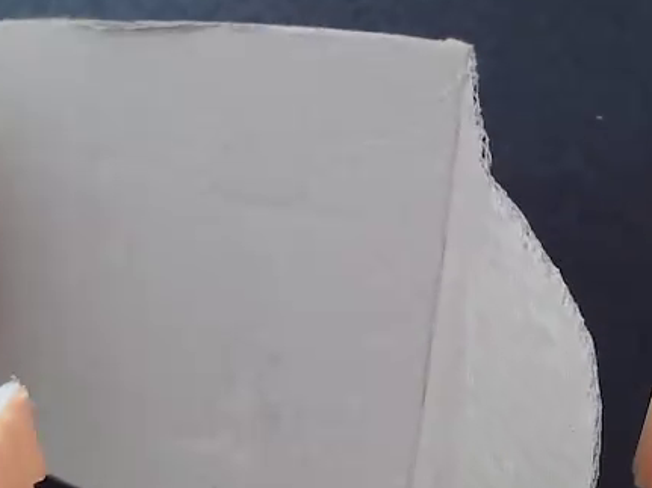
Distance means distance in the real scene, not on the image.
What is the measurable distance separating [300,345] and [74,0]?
279 mm

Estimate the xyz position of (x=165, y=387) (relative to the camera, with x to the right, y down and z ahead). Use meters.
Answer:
(-0.039, 0.035, 0.197)

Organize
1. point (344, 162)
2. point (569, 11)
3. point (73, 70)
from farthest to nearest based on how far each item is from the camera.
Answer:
point (569, 11) > point (73, 70) > point (344, 162)

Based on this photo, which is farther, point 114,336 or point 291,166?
point 114,336

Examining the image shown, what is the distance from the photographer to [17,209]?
0.677ft

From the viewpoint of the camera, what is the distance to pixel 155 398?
0.199 m

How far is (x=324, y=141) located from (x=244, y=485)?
3.30 inches

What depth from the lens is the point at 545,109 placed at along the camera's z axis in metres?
0.298

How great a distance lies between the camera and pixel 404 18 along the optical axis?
0.326 m

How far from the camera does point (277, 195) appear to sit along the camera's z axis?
7.05 inches

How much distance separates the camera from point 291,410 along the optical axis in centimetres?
18.5

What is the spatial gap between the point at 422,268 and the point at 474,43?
0.171m

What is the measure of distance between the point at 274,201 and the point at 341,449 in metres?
0.057

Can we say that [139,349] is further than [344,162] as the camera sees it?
Yes

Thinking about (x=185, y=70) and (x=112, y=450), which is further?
(x=112, y=450)

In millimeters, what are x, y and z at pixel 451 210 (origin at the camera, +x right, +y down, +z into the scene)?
(25, -7, 164)

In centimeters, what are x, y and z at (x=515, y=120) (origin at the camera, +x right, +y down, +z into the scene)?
(7.0, -4.6, 30.0)

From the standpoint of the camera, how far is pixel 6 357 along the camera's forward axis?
21.6cm

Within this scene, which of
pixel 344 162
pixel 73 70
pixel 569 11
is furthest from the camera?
pixel 569 11

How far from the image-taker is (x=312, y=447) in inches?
7.26

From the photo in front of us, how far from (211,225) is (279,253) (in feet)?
0.058

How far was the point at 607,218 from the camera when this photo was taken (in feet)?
0.921

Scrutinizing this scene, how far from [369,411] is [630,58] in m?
0.190
